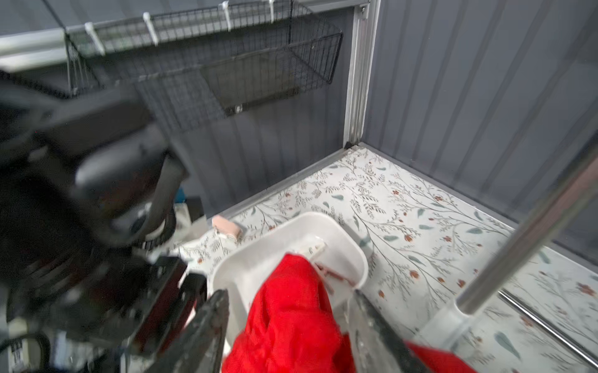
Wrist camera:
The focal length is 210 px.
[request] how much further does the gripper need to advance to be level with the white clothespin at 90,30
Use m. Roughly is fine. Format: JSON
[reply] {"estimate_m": 0.29}
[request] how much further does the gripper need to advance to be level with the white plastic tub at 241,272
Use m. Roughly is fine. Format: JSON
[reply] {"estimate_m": 0.22}
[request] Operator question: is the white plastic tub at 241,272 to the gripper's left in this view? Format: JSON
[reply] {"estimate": true}
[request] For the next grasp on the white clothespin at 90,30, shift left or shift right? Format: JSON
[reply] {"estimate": "left"}
